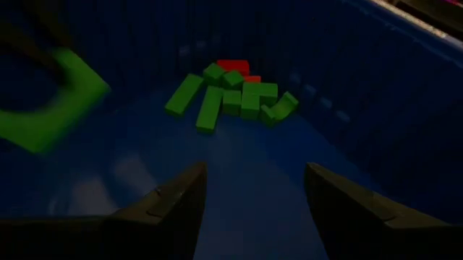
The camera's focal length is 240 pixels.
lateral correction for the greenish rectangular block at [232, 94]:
left by 1.0 cm
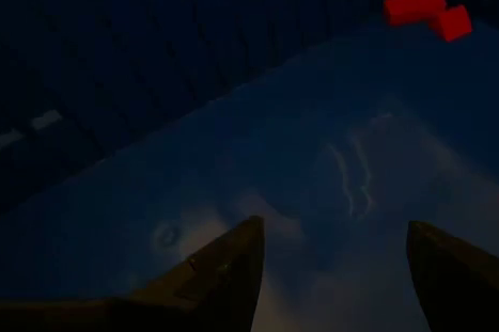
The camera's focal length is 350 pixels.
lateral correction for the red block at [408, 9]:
right by 10.3 cm
